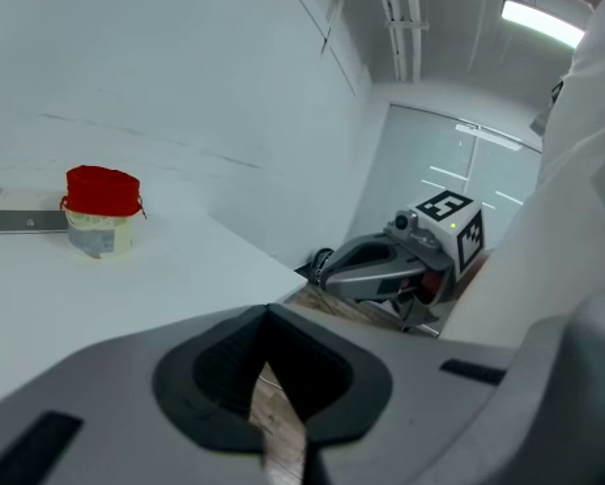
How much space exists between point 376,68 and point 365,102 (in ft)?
1.95

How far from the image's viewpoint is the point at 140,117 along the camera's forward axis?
0.43 metres

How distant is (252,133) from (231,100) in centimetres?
21.7

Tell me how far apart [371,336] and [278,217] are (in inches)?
55.26

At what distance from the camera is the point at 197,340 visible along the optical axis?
0.07 m

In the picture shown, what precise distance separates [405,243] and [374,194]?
2299 mm

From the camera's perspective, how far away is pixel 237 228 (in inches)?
43.91

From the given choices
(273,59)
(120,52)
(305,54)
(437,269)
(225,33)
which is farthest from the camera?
(305,54)

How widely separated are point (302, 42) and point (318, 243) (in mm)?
2058

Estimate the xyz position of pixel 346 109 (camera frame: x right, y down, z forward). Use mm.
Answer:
(487, -1286, 1686)

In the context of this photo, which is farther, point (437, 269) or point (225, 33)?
point (225, 33)

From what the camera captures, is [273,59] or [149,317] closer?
[149,317]

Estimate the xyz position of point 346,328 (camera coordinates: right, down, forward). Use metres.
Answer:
(0.021, 0.040, 0.091)

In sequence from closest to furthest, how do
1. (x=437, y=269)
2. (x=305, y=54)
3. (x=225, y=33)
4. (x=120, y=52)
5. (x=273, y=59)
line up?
1. (x=437, y=269)
2. (x=120, y=52)
3. (x=225, y=33)
4. (x=273, y=59)
5. (x=305, y=54)

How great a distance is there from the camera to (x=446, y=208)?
0.20m

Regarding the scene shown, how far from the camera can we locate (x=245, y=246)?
73.4 cm

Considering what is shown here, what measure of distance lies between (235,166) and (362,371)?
998mm

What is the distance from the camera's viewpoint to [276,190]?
127.8 cm

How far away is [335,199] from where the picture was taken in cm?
234.4

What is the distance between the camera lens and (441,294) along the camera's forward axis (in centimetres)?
19.5

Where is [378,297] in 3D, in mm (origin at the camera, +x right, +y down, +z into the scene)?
(77, 56, 201)

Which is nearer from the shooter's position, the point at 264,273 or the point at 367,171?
the point at 264,273

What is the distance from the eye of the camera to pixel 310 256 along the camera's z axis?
8.118 feet
